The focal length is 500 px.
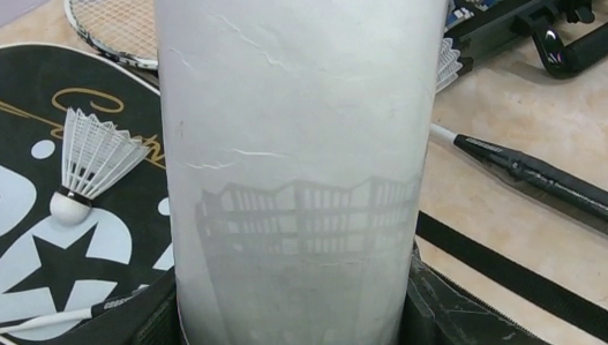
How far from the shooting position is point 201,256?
93mm

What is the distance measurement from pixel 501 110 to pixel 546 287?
16.5 cm

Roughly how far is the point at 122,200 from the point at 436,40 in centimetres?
32.8

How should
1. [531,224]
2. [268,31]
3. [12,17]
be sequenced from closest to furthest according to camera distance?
[268,31], [531,224], [12,17]

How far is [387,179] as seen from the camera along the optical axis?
3.49 inches

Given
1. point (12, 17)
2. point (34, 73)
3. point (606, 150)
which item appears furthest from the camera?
point (12, 17)

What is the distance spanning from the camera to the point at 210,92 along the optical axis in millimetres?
83

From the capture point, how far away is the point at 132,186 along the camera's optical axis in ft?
1.25

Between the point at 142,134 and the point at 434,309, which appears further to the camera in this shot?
the point at 142,134

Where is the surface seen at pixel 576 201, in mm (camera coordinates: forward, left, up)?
(346, -189, -20)

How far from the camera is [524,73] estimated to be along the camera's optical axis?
45.3 cm

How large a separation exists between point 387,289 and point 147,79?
1.338 ft

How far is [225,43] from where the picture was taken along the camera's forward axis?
80 millimetres

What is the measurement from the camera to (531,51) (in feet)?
1.54

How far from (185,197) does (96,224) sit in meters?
0.30

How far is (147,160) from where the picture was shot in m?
0.40

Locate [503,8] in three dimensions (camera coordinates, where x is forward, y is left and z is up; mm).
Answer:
(423, -166, 136)

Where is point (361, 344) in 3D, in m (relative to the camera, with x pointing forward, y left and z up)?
(0.096, -0.011, -0.034)

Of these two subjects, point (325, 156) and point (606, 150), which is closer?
point (325, 156)

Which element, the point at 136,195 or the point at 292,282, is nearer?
the point at 292,282

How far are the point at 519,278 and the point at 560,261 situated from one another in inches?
1.31

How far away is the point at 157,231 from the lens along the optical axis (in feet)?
1.17

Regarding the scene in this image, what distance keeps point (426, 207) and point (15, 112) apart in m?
0.36
